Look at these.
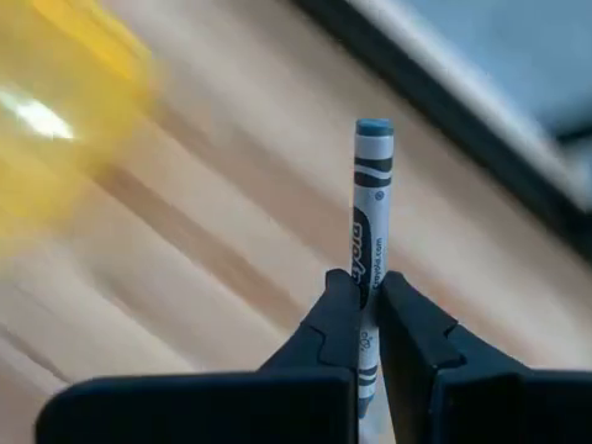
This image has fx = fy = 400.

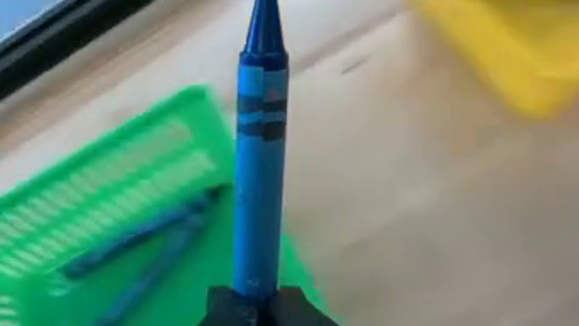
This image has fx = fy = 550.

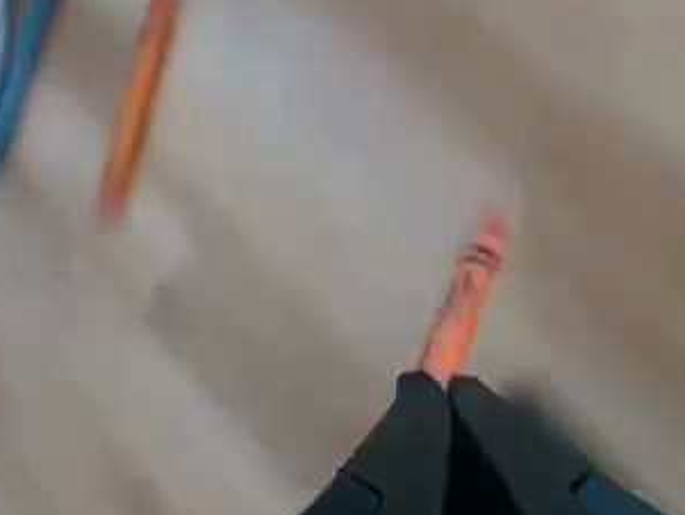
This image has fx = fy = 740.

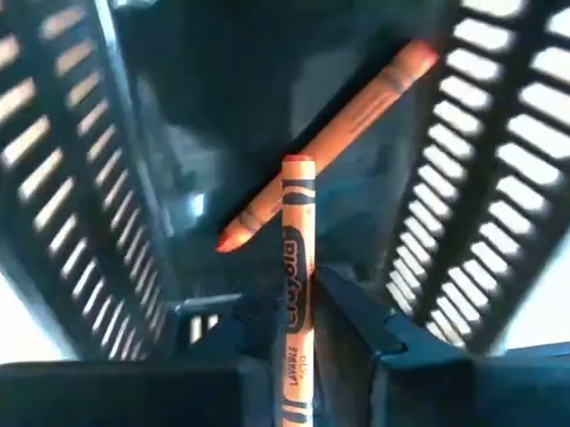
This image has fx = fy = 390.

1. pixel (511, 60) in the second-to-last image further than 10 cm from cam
Yes
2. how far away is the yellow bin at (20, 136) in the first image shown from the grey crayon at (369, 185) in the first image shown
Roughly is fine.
21 cm
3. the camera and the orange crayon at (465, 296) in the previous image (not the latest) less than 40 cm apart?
Yes
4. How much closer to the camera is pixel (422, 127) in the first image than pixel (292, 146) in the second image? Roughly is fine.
4 cm
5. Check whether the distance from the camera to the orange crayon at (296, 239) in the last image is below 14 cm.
Yes
